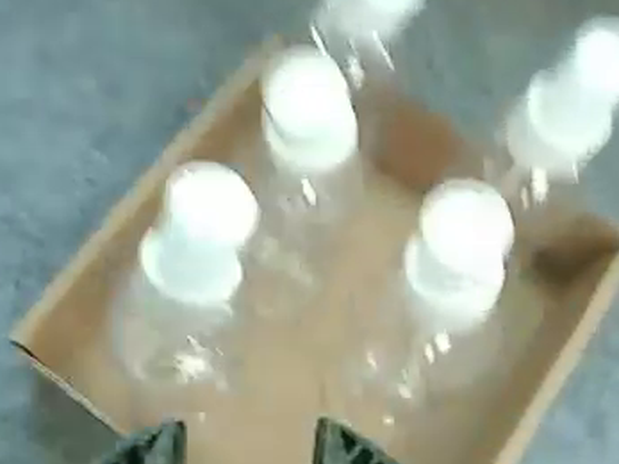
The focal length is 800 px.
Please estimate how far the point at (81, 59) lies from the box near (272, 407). 169 millimeters.
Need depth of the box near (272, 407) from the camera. 284 millimeters.
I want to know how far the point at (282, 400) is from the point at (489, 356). 79 millimeters.
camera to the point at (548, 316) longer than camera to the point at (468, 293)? Yes.
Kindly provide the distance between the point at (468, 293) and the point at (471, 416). 109 millimeters.
